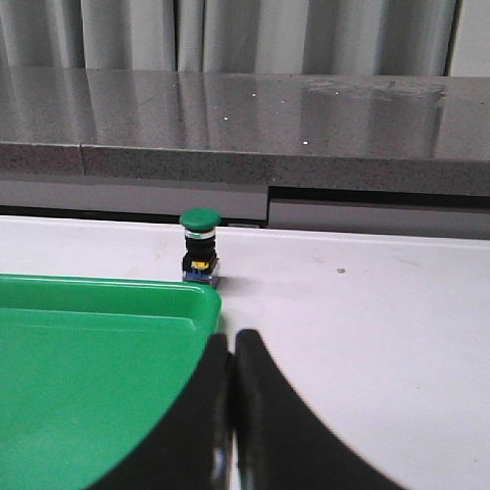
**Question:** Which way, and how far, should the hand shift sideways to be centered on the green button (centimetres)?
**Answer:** Left by 2.7 centimeters.

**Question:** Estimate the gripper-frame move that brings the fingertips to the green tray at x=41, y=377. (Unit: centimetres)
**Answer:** Left by 14.3 centimeters, down by 16.1 centimeters, forward by 21.8 centimeters.

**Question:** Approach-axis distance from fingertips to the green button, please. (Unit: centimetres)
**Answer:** 33.3 centimeters.

